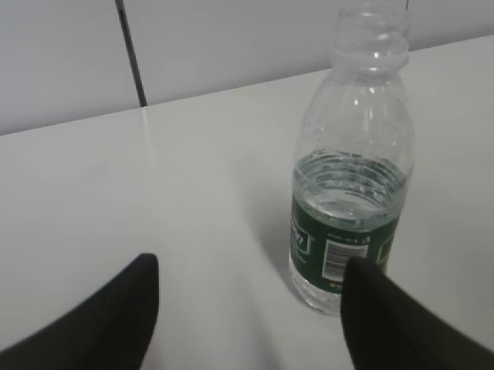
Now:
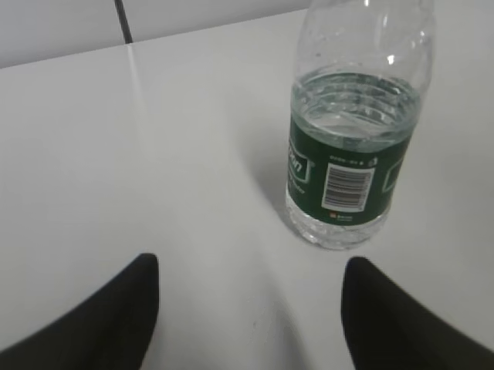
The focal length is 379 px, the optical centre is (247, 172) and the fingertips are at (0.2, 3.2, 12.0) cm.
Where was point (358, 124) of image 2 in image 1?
[353, 201]
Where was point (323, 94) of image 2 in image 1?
[321, 173]
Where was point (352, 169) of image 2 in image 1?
[348, 245]
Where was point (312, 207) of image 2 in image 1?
[313, 277]
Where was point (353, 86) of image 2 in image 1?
[348, 166]
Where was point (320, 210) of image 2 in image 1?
[321, 279]
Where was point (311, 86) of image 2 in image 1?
[310, 167]
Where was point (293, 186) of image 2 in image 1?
[296, 255]
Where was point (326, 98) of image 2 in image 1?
[324, 176]
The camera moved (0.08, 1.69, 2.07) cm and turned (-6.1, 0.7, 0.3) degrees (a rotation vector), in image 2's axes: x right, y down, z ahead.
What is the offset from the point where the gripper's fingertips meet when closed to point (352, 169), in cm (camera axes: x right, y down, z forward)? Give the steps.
Match in image 1: (348, 245)
Lens distortion: small
Corrected for the turn = (348, 245) rotated by (6.1, -0.7, -0.3) degrees = (342, 203)
Disparity in y = 203 - 169 = 34 px
Pixels from centre = 203 - 172 = 31 px
Depth = (focal length × move down - pixels from centre × move ahead) / disparity = (379 × 1.69 - 31 × 2.07) / 34 = (640.51 - 64.17) / 34 = 576.34 / 34 = 17.0 cm
Right of the camera = (x - centre x) × depth / focal length = (352 - 247) × 17.0 / 379 = 4.7 cm
Down from the camera = (y - centre y) × depth / focal length = (169 - 172) × 17.0 / 379 = -0.1 cm
From the fingertips = (right, down, depth) - fingertips = (4.7, -0.1, 17.0) - (0.2, 3.2, 12.0) = (4.5, -3.3, 5.0) cm
Would the fingertips close on that exact spot? no
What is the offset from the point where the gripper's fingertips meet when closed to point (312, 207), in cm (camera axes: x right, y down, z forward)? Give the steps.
Match in image 1: (313, 277)
Lens distortion: small
Corrected for the turn = (313, 277) rotated by (6.1, -0.7, -0.3) degrees = (307, 234)
Disparity in y = 234 - 207 = 27 px
Pixels from centre = 234 - 172 = 62 px
Depth = (focal length × move down - pixels from centre × move ahead) / disparity = (379 × 1.69 - 62 × 2.07) / 27 = (640.51 - 128.34) / 27 = 512.17 / 27 = 19.0 cm
Right of the camera = (x - centre x) × depth / focal length = (312 - 247) × 19.0 / 379 = 3.3 cm
Down from the camera = (y - centre y) × depth / focal length = (207 - 172) × 19.0 / 379 = 1.8 cm
From the fingertips = (right, down, depth) - fingertips = (3.3, 1.8, 19.0) - (0.2, 3.2, 12.0) = (3.1, -1.4, 7.0) cm
Would the fingertips close on that exact spot? no
